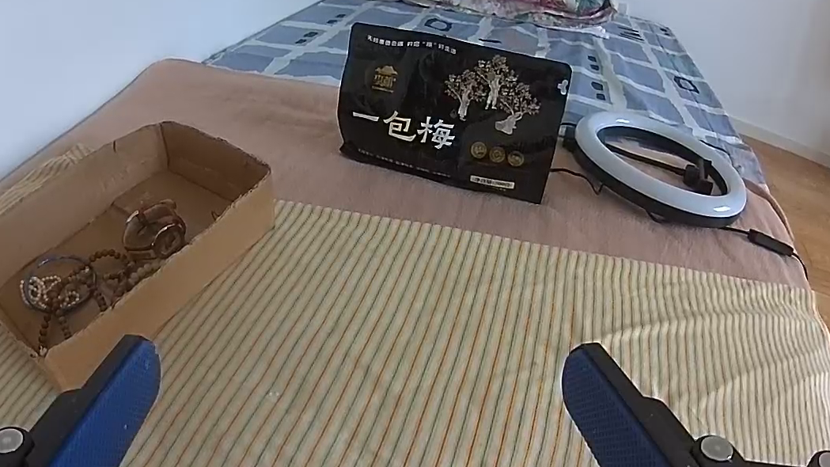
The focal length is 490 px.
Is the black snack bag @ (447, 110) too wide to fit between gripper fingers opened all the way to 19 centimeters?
no
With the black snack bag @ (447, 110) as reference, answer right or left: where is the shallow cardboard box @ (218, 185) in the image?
left
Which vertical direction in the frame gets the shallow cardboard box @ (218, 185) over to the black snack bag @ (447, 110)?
up
